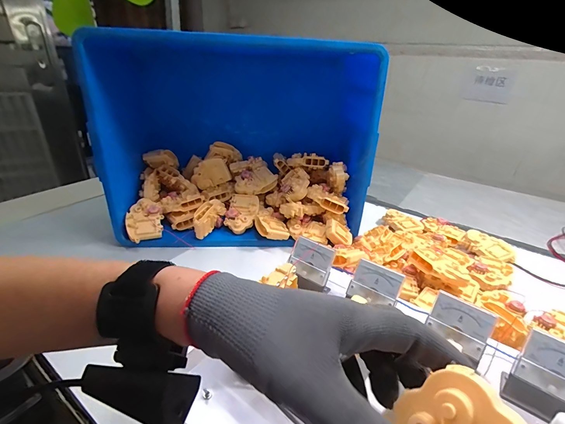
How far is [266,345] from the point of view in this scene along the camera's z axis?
0.508ft

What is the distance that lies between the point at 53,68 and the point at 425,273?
1.60m

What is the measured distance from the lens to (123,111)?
60.3 centimetres

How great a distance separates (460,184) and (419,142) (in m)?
1.44

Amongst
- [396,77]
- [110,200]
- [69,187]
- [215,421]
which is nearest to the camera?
[215,421]

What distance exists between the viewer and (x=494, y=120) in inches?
77.60

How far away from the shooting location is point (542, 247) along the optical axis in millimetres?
738

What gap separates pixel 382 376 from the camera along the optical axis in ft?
0.65

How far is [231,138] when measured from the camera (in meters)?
0.79

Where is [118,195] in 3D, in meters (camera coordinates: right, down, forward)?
(-0.323, -0.032, 0.596)

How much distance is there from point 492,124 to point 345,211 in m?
1.92

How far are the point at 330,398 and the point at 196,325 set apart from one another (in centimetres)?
7.8

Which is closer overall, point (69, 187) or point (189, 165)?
point (189, 165)

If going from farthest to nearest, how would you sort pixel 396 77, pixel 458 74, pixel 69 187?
pixel 396 77, pixel 458 74, pixel 69 187

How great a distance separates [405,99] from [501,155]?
78.2 cm

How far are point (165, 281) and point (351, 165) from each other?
552 mm

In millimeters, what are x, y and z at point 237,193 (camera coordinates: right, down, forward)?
(-104, -42, 698)

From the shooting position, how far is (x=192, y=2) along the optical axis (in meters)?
2.38

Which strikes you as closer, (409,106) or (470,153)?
(470,153)

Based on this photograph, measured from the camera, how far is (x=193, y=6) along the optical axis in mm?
2408

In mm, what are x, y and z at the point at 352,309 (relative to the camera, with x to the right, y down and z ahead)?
(40, 56, 175)

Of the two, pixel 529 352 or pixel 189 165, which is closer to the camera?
pixel 529 352

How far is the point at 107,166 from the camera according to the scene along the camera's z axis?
581mm
